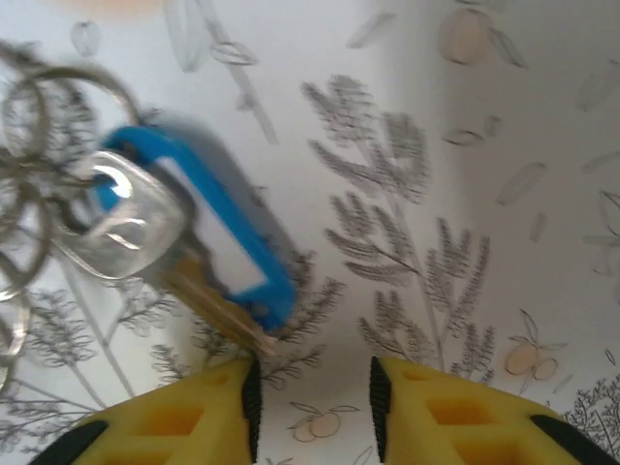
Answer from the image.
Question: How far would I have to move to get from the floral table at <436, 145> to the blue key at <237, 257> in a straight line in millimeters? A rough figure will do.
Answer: About 47 mm

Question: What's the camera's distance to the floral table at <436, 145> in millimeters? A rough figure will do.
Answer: About 78 mm

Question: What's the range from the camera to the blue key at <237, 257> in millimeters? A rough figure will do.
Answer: About 79 mm

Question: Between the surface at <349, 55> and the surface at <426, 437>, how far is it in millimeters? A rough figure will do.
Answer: About 66 mm

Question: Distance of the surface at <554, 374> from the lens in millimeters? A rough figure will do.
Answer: About 117 mm

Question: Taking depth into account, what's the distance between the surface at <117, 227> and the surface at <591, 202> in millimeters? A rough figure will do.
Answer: About 108 mm

